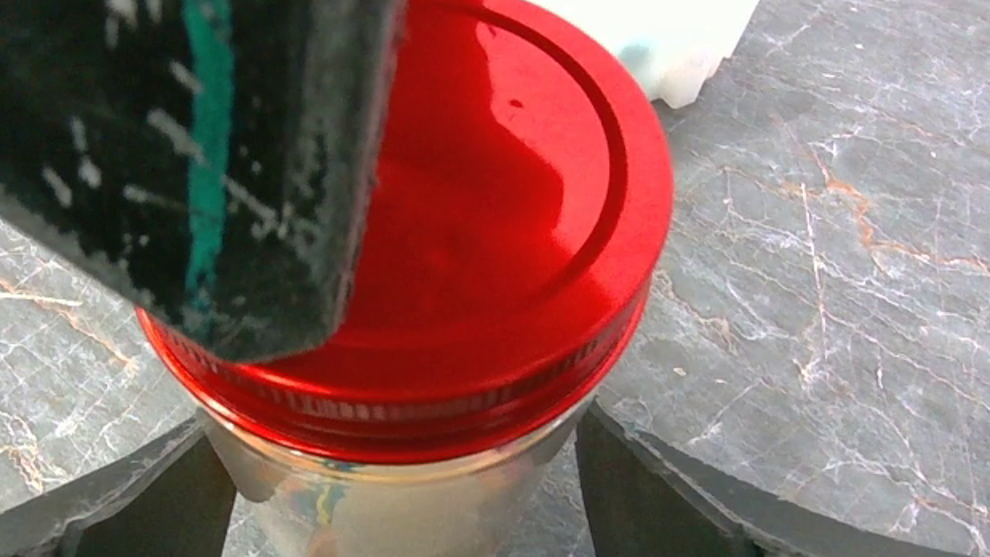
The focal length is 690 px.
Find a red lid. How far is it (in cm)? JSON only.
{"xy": [518, 218], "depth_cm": 7.5}
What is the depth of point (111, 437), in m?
0.19
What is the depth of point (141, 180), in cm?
4.3
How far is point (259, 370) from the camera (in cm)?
6.8
